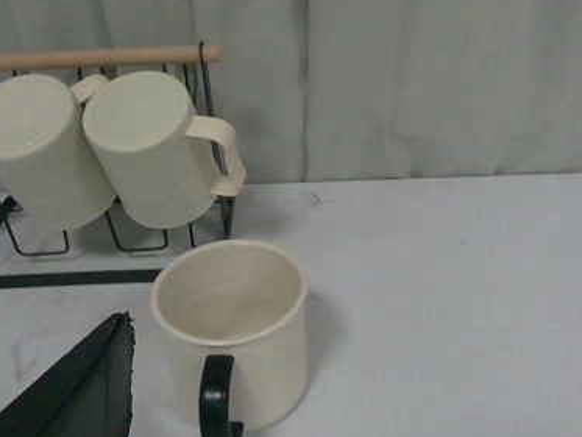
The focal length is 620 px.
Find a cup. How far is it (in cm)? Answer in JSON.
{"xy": [228, 298], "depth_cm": 44.7}
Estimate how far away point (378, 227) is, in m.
0.579
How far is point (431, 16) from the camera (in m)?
0.529
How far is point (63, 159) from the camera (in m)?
0.422
